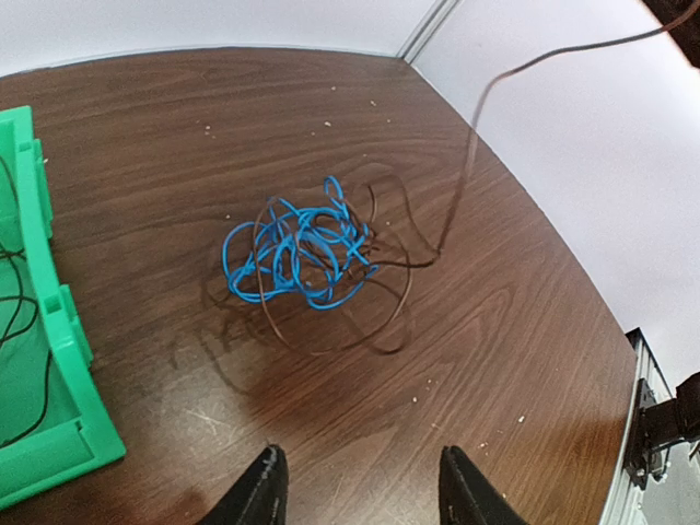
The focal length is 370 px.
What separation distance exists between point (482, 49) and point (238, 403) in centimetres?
67.7

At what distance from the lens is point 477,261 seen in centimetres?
38.3

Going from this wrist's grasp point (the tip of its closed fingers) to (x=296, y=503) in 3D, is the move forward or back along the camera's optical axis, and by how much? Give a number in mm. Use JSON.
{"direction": "forward", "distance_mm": 88}

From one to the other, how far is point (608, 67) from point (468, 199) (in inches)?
14.13

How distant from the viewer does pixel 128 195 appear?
22.2cm

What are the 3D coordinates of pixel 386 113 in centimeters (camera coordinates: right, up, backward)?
(3.6, 21.3, -45.8)

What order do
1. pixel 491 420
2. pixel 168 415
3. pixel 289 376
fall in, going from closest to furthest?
1. pixel 168 415
2. pixel 289 376
3. pixel 491 420

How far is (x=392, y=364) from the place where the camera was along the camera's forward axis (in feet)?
0.863

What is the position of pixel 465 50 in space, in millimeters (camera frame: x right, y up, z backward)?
(199, 419, -587)

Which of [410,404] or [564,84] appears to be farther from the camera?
[564,84]

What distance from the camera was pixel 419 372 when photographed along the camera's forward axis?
0.271 meters

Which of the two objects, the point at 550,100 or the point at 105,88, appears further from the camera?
the point at 550,100

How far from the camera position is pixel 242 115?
1.050 ft

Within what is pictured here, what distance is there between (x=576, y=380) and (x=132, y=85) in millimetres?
573

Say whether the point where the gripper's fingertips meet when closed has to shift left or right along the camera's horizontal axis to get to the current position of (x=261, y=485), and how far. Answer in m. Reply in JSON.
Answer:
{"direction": "left", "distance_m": 0.023}

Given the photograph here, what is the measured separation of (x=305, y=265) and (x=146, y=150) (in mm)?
160

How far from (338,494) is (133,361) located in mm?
143

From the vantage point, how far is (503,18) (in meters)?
0.514

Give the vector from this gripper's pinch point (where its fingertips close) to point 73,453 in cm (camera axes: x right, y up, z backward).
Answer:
(-12.2, -2.3, -1.8)

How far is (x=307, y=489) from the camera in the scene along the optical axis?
18.8cm

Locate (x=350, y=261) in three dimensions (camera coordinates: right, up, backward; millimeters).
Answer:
(-7, 9, -293)

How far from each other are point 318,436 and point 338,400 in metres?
0.028

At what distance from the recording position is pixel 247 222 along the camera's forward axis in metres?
0.263

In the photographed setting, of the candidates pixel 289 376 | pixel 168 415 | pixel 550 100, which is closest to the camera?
pixel 168 415

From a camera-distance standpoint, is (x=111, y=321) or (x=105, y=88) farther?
(x=105, y=88)

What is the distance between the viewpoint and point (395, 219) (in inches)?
13.80

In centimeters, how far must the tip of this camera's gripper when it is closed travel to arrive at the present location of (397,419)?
15.8
